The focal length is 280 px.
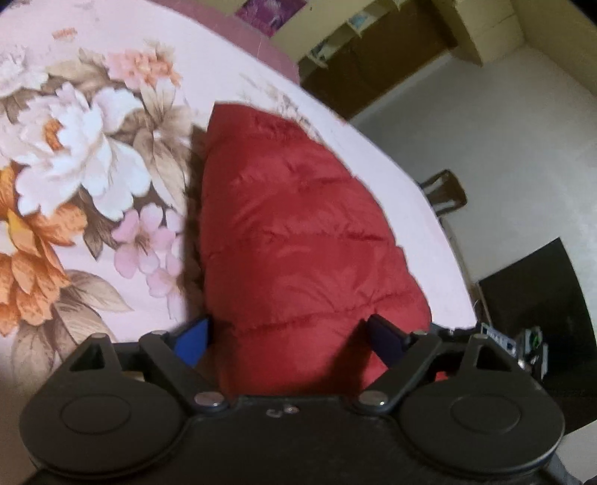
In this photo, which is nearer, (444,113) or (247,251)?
(247,251)

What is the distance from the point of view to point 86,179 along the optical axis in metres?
0.139

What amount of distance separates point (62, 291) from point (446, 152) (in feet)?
9.171

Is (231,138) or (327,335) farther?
(231,138)

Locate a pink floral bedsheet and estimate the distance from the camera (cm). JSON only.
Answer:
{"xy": [93, 149], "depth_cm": 15.0}

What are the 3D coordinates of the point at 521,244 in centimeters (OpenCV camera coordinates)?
(167.6, -11.9, 155.5)

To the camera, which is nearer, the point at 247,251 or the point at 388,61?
the point at 247,251

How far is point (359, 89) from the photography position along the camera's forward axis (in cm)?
268.9

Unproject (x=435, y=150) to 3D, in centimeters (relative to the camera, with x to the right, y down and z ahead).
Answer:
(135.5, -105.6, 227.9)

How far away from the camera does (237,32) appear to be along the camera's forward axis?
1.221m

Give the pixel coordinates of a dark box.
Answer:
[537,294]

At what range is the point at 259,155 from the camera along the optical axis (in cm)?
16.6

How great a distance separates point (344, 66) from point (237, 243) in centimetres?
308.9

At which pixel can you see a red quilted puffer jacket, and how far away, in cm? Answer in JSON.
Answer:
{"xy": [298, 239], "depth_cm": 15.0}

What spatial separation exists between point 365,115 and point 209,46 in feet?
10.445

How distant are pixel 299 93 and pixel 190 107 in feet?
1.037

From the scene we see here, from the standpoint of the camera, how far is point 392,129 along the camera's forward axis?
2678 mm

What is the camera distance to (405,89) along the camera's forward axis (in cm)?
261.8

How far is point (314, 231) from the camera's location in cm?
15.8

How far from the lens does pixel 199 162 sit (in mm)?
226

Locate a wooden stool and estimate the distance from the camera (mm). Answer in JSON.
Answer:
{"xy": [445, 190], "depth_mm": 2113}
